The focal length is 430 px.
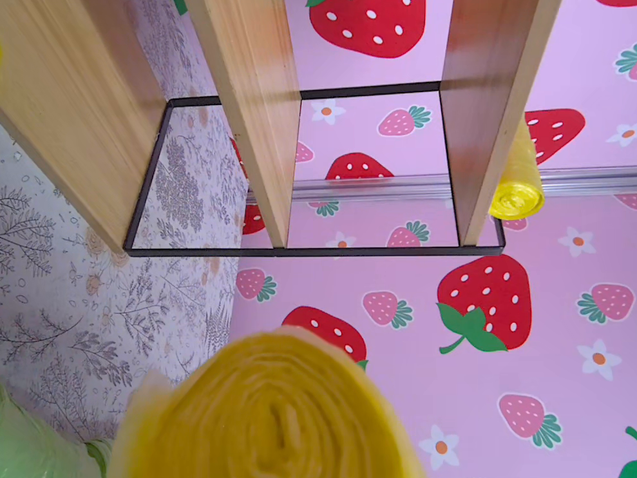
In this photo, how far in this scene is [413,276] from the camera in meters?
0.814

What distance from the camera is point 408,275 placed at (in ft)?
2.679

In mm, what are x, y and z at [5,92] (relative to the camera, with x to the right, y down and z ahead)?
(-212, -93, 281)

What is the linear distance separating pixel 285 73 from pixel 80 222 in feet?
0.736

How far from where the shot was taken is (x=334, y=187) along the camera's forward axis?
901mm

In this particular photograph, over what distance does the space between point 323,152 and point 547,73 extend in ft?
1.276

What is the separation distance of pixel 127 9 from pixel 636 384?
85.7cm

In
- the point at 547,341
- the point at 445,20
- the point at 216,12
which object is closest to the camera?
the point at 216,12

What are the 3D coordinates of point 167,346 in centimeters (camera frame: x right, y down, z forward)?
(-18.6, 12.3, 52.0)

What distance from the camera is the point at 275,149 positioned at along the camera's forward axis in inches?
14.16

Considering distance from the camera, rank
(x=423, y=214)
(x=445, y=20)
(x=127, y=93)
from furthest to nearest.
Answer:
(x=423, y=214)
(x=445, y=20)
(x=127, y=93)

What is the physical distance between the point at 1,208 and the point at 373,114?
0.593 m

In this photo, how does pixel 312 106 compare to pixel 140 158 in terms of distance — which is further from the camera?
pixel 312 106

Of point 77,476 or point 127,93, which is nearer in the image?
point 77,476

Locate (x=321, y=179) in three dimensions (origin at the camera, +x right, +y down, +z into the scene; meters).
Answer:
(0.001, -0.116, 0.908)

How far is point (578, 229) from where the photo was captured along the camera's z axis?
32.23 inches

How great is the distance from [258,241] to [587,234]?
61.7 cm

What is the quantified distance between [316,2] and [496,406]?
634mm

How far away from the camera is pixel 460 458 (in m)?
0.678

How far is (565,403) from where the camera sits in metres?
0.696

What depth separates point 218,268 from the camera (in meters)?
0.693

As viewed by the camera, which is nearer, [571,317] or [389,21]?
[389,21]

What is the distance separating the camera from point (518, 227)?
836 mm
